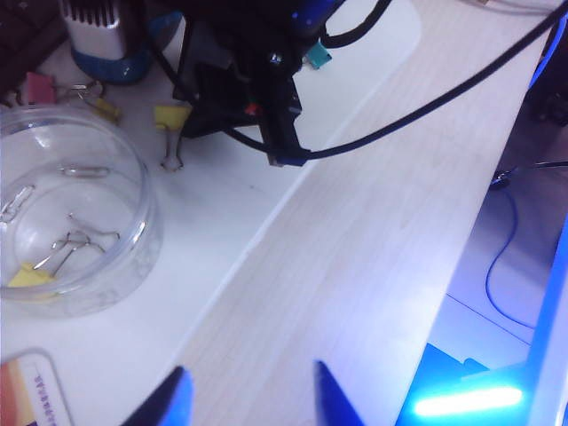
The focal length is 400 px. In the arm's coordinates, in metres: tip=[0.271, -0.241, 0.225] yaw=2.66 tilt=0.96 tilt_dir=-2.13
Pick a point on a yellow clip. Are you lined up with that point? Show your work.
Yellow clip: pixel (31, 278)
Spot straight below the gripper: (240, 397)
Offset right in the image ≈ -0.122 m
Offset up in the image ≈ 0.056 m
Image right, in the arm's axes = (cos(yaw), sin(yaw)) = (cos(2.66), sin(2.66)) = (-0.886, 0.463)
Image up, in the arm's axes = (-sin(yaw), cos(yaw)) = (-0.463, -0.886)
Move = offset right × image right + offset up × image up = -0.122 × (-0.886, 0.463) + 0.056 × (-0.463, -0.886) = (0.082, -0.106) m
New position = tip + move = (0.271, -0.241) + (0.082, -0.106) = (0.353, -0.347) m
Distance to move = √(0.082² + (-0.106)²) = 0.134 m
Lined up (within 0.02 m)? 0.134 ≥ 0.02, so no
